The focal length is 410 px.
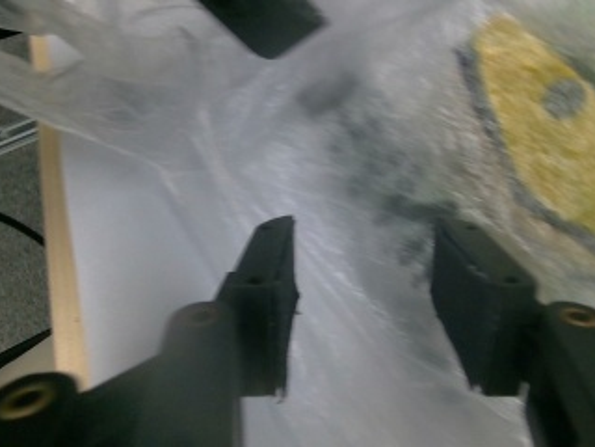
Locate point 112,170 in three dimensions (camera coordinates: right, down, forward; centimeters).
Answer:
(-8.9, -2.6, 20.4)

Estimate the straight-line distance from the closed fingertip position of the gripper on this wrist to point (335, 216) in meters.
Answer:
0.068

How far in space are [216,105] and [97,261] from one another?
0.296 feet

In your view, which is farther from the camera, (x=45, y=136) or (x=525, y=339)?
(x=45, y=136)

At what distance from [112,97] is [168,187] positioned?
57 mm

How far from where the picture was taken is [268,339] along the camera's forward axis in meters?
0.073

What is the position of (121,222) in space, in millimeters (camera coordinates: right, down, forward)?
(-81, 0, 194)

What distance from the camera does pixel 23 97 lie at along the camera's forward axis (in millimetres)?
217

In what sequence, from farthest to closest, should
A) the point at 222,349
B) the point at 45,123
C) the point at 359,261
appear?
1. the point at 45,123
2. the point at 359,261
3. the point at 222,349

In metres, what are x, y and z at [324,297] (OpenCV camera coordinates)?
(0.011, 0.030, 0.163)

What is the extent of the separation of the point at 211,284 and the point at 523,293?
0.133m

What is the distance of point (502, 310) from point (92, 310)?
0.169 metres

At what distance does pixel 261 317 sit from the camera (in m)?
0.072

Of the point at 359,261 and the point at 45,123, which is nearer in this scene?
the point at 359,261

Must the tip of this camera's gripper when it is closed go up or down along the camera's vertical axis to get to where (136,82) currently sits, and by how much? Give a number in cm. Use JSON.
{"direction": "up", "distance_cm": 7.6}

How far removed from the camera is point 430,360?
14.3cm

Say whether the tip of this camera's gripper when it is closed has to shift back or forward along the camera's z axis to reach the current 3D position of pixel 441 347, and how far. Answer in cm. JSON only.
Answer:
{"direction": "forward", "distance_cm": 3.2}

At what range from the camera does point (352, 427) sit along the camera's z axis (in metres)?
0.146

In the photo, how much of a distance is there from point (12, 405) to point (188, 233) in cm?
13.2

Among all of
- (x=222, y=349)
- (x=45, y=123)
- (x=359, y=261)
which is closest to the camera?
(x=222, y=349)

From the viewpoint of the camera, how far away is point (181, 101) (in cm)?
19.9

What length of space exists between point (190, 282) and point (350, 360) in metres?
0.075

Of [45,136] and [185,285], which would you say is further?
[45,136]

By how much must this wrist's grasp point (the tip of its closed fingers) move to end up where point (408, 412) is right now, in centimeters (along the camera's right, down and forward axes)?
(2.3, 6.2, 3.3)

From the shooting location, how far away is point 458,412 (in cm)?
14.1

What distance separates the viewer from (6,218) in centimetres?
97.8

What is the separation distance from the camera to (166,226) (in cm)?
19.0
